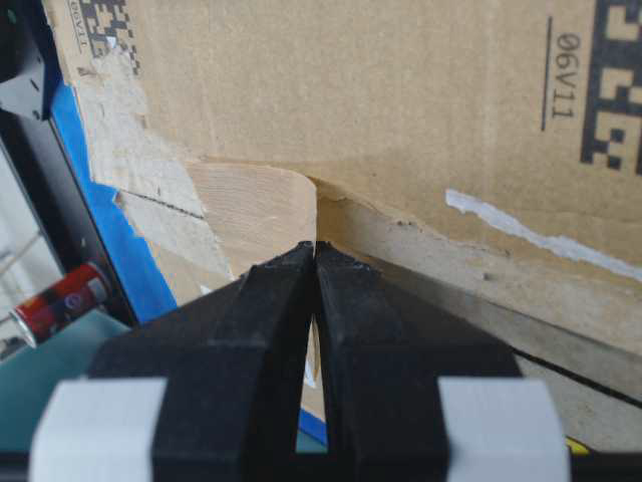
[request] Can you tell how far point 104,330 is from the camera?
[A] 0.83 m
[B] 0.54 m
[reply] [A] 0.83 m
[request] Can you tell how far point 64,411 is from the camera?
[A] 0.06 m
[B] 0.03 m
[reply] [A] 0.06 m
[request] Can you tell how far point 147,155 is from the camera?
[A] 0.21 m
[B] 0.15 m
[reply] [A] 0.21 m
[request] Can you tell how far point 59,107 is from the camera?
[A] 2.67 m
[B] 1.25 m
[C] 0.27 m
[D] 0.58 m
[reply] [D] 0.58 m
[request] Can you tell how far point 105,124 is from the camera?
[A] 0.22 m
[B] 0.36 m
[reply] [A] 0.22 m
